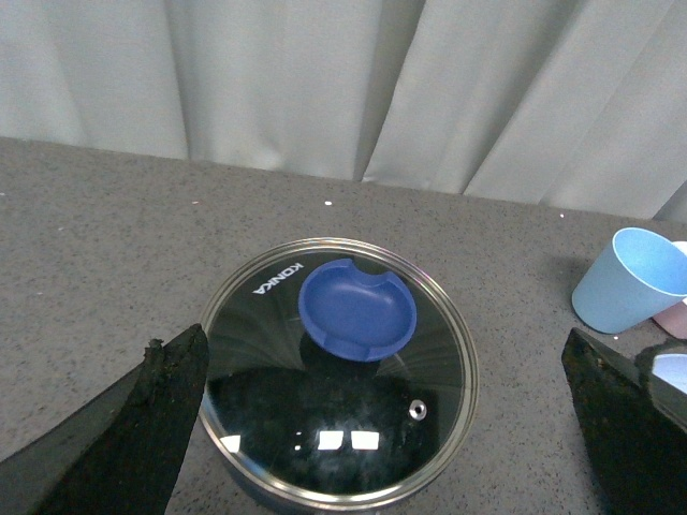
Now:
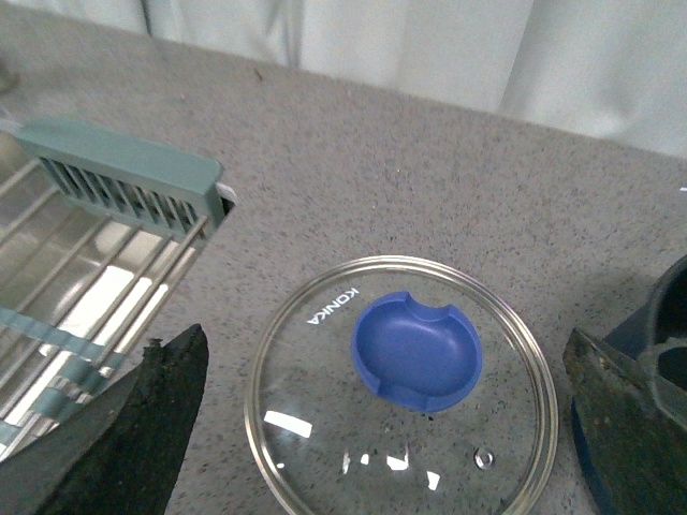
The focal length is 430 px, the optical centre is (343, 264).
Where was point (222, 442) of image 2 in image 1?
out of view
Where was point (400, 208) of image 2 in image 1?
[83, 259]
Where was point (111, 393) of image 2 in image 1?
on the gripper
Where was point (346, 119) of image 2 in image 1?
[35, 181]
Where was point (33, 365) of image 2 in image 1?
out of view
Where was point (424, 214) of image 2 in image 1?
[105, 261]
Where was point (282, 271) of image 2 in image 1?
out of view
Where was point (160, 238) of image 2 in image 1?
out of view
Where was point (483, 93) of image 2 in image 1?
[166, 144]
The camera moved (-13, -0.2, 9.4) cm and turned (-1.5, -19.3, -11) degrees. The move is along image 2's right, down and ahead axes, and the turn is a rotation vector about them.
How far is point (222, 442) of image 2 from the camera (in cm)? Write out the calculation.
In image 1: out of view, so can't triangulate
Estimated depth ~ 22.5 cm
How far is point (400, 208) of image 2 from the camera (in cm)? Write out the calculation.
In image 1: (83, 259)
Lens distortion: small
With the camera's turn undone = (83, 259) rotated by (1.5, 19.3, 11) degrees = (257, 218)
Parallax in x = 257 - 400 = -143 px
Pixels from centre = 257 - 343 = -86 px
Depth = (focal length * move right - pixels from centre * move ahead) / parallax = (430 * (-13) - (-86) * 9.4) / (-143) = (-5590 - (-808.4)) / (-143) = -4781.6 / (-143) = 33.4 cm
